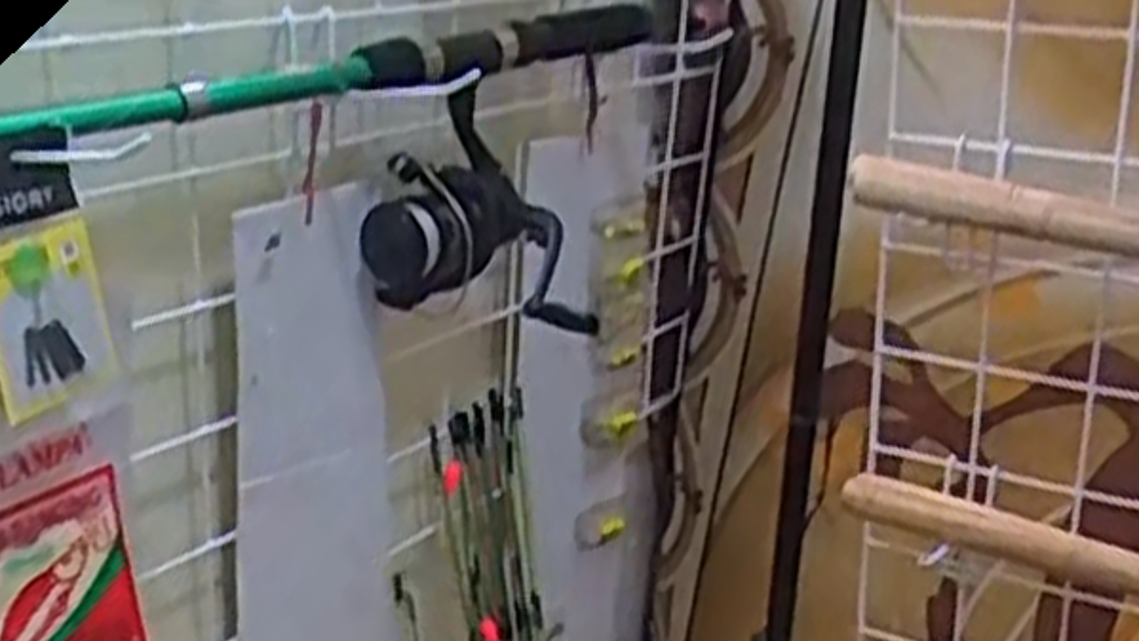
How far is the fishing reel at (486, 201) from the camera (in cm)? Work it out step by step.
Edges: (451, 95), (596, 334)
True span ≈ 13.9 cm
Span in pixels = √((596 - 451)² + (334 - 95)²) = 280 px
Focal length ≈ 1460 px
Distance = focal length × true span / span in pixels = 1460 × 13.9 / 280 = 72.5 cm
